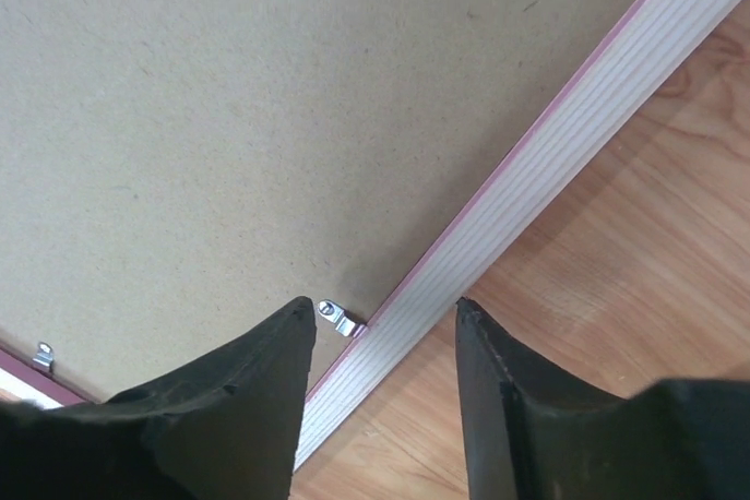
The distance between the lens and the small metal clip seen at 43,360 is 22.8 centimetres.
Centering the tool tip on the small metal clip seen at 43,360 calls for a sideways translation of 16.9 centimetres left.
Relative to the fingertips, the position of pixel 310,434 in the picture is lower.
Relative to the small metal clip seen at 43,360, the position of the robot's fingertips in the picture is higher.
